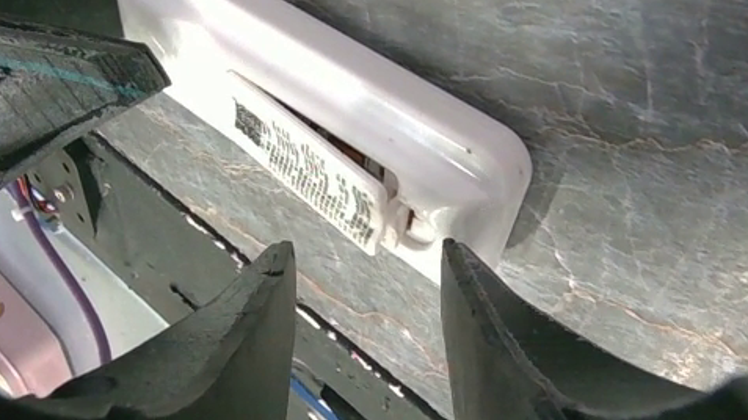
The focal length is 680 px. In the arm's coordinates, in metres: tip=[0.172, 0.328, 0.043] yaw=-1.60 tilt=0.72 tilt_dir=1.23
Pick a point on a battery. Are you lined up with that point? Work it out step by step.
Battery: at (309, 163)
Going straight down, the gripper lands at: (399, 228)
Offset right in the picture: about -0.026 m
Offset up in the picture: about 0.008 m
Picture right, in the arm's axes = (cos(yaw), sin(yaw)) = (cos(-1.60), sin(-1.60)) = (-0.029, -1.000)
Picture up, in the arm's axes = (-sin(yaw), cos(yaw)) = (1.000, -0.029)
Move = offset right * picture right + offset up * picture up = -0.026 * (-0.029, -1.000) + 0.008 * (1.000, -0.029) = (0.009, 0.026) m
New position = tip + move = (0.172, 0.328) + (0.009, 0.026) = (0.181, 0.354) m
Distance to move = sqrt(0.009^2 + 0.026^2) = 0.028 m
Lined up (within 0.02 m)? 0.028 >= 0.02, so no
